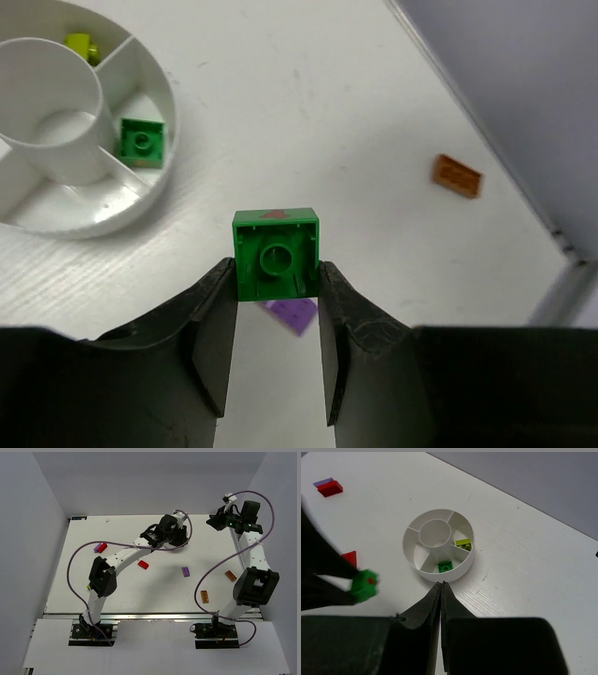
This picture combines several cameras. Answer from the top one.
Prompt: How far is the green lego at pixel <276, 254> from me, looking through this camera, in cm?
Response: Approximately 14.1 cm

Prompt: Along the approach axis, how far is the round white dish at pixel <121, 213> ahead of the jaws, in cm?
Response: Approximately 7.9 cm

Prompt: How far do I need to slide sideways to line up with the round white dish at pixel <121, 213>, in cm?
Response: 10.9 cm to the left

